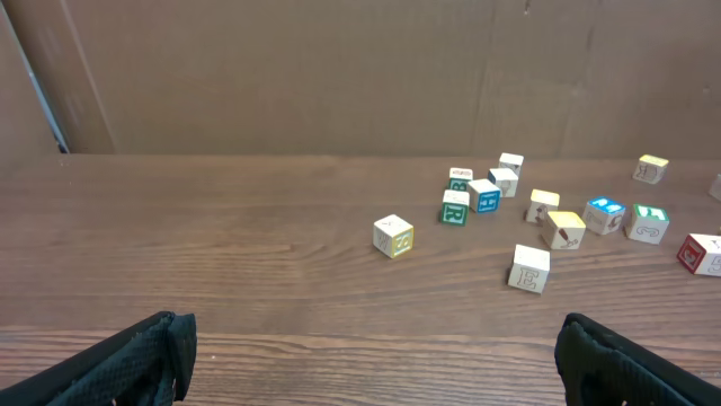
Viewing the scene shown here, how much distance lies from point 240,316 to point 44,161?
0.547m

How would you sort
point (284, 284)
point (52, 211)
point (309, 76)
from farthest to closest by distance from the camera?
point (309, 76)
point (52, 211)
point (284, 284)

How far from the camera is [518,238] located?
16.37 inches

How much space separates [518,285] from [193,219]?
379 mm

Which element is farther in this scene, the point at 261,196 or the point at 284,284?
the point at 261,196

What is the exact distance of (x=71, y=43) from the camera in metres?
0.604

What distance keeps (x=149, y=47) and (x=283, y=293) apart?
50.5cm

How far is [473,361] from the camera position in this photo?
0.916ft

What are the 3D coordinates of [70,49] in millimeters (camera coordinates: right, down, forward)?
(-491, -261, 610)

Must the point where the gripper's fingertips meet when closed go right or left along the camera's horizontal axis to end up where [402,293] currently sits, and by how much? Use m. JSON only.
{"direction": "right", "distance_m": 0.039}

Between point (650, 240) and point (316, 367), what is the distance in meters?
0.390

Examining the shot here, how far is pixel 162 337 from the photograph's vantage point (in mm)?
86

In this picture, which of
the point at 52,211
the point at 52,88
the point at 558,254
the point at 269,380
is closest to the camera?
the point at 269,380

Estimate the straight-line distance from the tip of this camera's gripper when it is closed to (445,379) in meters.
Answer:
0.205

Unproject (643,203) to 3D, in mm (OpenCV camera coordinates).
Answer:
(376, -1, 483)

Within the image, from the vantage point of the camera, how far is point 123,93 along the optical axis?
0.641 meters

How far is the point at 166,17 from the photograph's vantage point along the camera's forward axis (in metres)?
0.567

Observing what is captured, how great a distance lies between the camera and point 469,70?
56.1 centimetres

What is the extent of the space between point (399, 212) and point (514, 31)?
1.052ft

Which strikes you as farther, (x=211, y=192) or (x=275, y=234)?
(x=211, y=192)

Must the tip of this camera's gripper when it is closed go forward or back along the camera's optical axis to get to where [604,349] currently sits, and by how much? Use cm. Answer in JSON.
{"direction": "back", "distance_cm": 1.9}

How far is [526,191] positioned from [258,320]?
1.296ft

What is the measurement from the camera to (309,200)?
49.2 centimetres

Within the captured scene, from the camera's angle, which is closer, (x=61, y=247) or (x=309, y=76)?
(x=61, y=247)

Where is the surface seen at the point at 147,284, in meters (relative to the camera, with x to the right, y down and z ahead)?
(-0.208, 0.078, 0.351)

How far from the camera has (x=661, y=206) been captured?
47.4cm

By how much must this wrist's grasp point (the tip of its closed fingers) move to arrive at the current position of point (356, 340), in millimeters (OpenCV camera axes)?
(-3, 76, 200)
